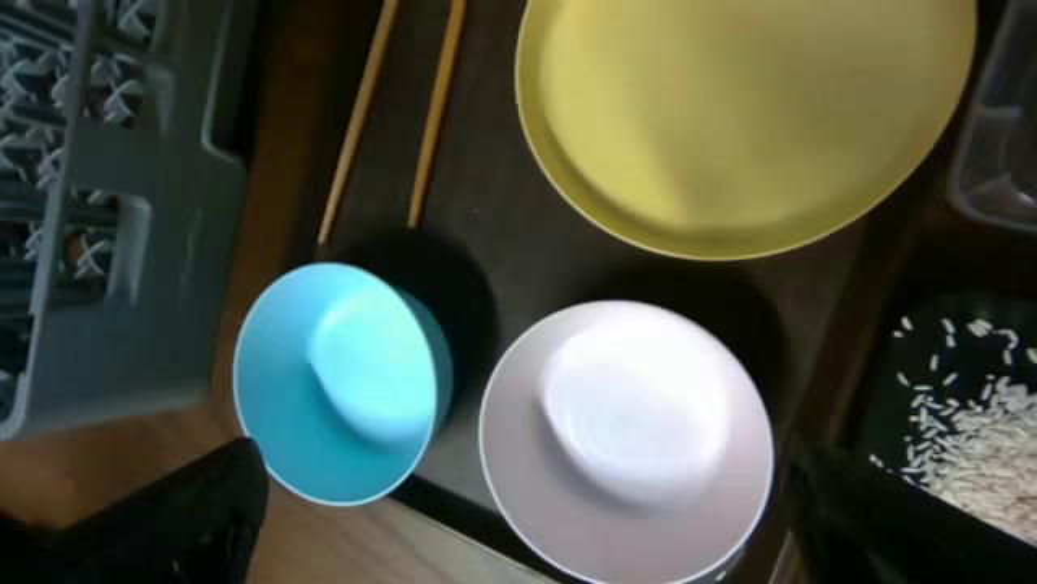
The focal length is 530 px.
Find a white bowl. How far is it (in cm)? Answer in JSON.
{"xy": [624, 406], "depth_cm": 25.2}
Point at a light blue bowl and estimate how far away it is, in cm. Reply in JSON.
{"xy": [344, 373], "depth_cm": 30.5}
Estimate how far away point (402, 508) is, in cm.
30.0
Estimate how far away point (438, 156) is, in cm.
28.9
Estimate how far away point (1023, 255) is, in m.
0.21
